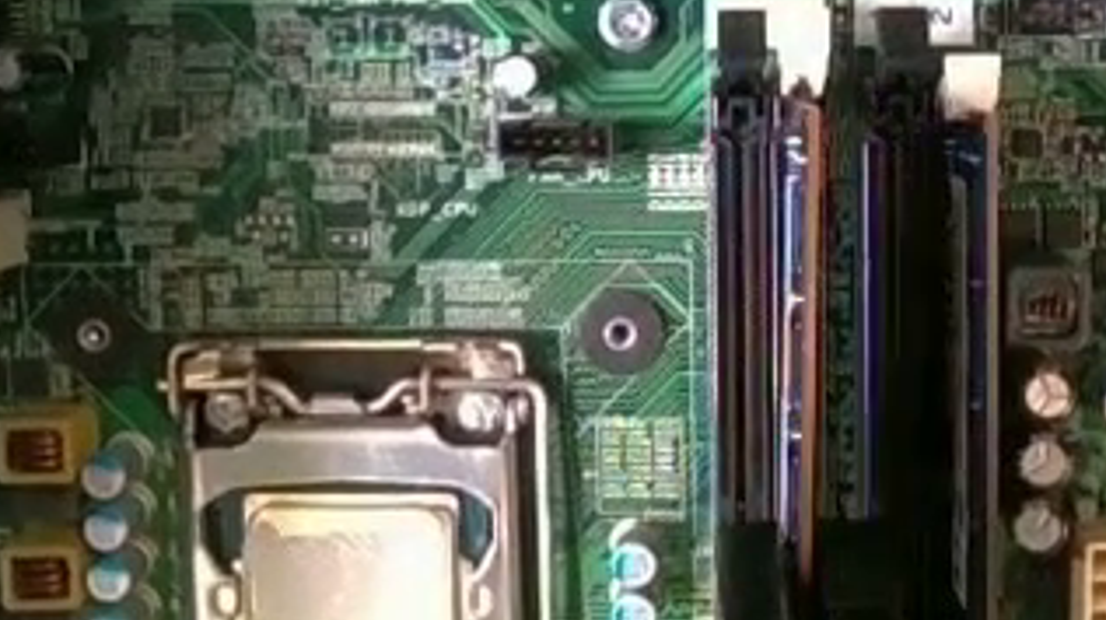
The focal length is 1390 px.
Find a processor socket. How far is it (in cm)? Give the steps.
Location: (365, 467)
Endpoints: (191, 559), (543, 527)
Apparent size = √((543 - 191)² + (559 - 527)²) = 353 px
Real size ≈ 5.0 cm
Distance = focal length × real size / apparent size = 1390 × 5.0 / 353 = 19.7 cm
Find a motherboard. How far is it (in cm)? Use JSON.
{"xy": [103, 380], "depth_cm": 19.6}
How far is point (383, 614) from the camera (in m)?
0.194
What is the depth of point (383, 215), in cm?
19.4
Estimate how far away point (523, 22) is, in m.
0.193
